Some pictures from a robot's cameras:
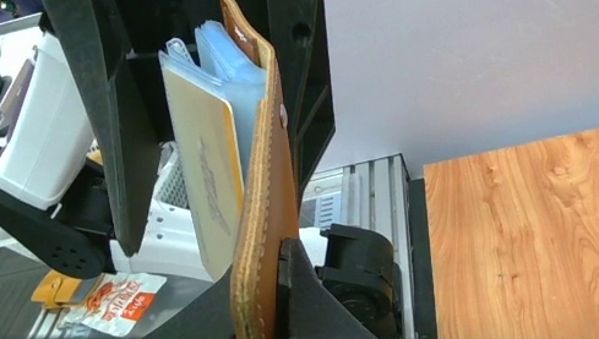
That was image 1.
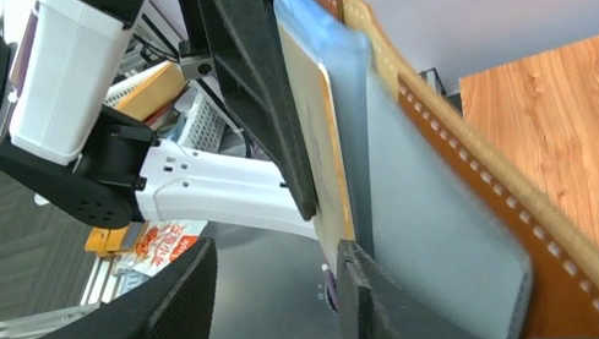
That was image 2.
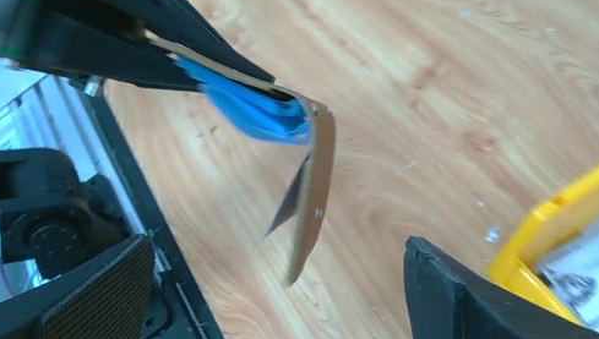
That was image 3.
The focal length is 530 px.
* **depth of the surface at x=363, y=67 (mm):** 527
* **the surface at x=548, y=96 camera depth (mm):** 447
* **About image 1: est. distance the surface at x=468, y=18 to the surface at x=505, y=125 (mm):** 170
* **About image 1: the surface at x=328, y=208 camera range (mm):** 755
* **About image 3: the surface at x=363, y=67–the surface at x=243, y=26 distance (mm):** 167
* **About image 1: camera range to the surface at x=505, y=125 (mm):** 732
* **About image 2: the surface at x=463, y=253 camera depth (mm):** 98
